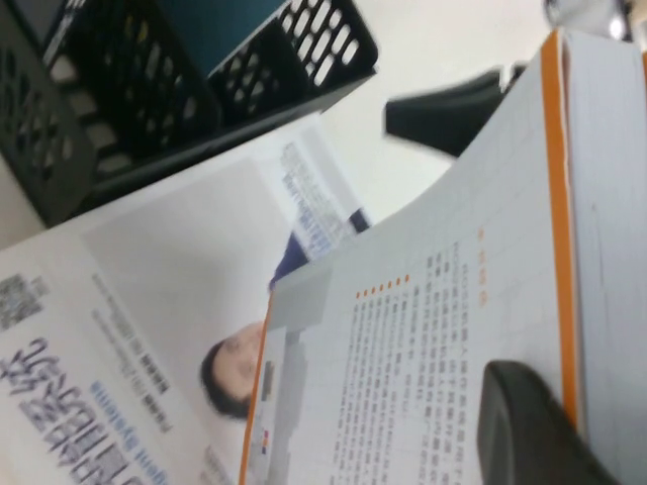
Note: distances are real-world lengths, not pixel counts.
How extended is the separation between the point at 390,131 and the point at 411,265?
23.1cm

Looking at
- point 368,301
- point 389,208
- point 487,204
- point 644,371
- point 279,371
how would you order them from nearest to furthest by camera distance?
point 644,371 → point 487,204 → point 368,301 → point 279,371 → point 389,208

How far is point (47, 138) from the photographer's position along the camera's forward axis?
333 millimetres

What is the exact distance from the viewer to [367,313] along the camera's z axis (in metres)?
0.218

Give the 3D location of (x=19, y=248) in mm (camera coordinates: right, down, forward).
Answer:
(-156, -1, 320)

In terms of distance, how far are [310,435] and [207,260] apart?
0.172 metres

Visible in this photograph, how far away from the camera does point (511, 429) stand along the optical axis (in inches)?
3.39

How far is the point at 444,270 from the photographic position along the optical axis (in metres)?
0.170

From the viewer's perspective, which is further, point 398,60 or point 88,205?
point 398,60

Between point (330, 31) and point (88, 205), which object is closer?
point (88, 205)

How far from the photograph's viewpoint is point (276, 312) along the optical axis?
1.122 feet

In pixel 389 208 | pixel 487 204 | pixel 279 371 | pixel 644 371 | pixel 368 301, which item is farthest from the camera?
pixel 389 208

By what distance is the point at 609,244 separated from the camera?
11.5 cm

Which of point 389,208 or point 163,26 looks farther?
point 389,208

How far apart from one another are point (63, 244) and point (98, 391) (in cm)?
8.2

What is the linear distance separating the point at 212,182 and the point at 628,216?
31.8 centimetres

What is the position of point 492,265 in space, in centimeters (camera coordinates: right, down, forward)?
(4.1, 0.3, 14.4)

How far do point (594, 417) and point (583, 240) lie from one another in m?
0.033

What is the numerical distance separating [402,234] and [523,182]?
70mm

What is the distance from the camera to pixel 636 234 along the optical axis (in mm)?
116

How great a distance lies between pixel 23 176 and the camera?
0.366 metres

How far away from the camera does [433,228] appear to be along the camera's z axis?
0.184 metres

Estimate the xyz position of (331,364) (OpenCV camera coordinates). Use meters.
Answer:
(0.004, 0.045, 0.240)
